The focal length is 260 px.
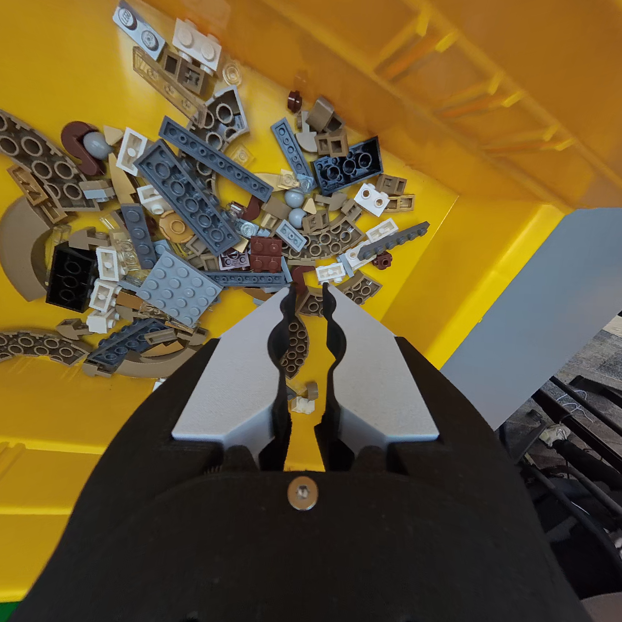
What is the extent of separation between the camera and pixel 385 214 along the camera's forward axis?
0.15m

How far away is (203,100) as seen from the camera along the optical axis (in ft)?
0.37

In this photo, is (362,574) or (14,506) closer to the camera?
(362,574)

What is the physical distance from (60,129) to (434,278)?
0.627ft

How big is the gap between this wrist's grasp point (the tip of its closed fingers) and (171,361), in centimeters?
9.6

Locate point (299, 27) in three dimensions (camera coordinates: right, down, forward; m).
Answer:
(-0.003, -0.081, 0.074)

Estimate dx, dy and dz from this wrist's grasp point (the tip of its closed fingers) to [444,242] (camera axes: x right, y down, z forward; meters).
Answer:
(0.079, -0.026, 0.001)

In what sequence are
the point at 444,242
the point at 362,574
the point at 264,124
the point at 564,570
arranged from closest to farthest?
the point at 362,574 → the point at 264,124 → the point at 444,242 → the point at 564,570

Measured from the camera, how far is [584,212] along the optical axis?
0.17 metres

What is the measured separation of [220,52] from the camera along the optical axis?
0.326ft

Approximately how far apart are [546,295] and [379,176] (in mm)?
177

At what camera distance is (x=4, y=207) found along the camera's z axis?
11.7cm

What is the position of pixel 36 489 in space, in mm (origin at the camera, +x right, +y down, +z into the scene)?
(-120, 78, 114)

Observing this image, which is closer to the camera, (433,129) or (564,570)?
(433,129)

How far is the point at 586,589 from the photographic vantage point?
2.936ft

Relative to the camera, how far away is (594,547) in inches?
36.67

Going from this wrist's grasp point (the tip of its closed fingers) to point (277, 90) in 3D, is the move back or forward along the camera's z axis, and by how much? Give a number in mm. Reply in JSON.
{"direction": "back", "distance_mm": 38}

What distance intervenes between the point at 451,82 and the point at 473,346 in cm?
20.1

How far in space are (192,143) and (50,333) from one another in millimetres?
129

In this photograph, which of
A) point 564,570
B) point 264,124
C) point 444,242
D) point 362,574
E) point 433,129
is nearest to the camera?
point 362,574

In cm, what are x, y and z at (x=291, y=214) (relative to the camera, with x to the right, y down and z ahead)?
(-1.0, -5.0, 13.5)

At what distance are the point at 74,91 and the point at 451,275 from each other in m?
0.19

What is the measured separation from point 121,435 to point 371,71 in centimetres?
12.3

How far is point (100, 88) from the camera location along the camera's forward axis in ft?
0.34

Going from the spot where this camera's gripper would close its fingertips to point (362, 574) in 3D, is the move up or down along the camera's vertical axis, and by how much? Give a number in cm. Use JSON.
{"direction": "down", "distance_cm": 5.5}

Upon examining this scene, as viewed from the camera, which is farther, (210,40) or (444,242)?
(444,242)

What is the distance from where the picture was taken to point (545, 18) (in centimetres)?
4.7
